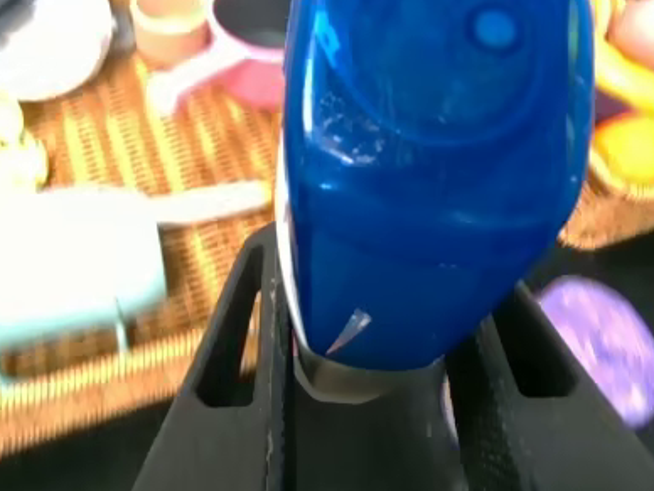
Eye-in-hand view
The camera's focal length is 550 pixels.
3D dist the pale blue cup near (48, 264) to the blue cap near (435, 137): 24.4 centimetres
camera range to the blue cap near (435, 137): 5.3 centimetres
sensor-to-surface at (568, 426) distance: 7.4 centimetres
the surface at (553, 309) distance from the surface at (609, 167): 18.0 centimetres
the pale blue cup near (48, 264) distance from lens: 25.1 centimetres
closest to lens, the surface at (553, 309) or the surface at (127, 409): the surface at (553, 309)
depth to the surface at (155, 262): 27.2 centimetres
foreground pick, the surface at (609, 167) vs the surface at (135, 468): the surface at (135, 468)
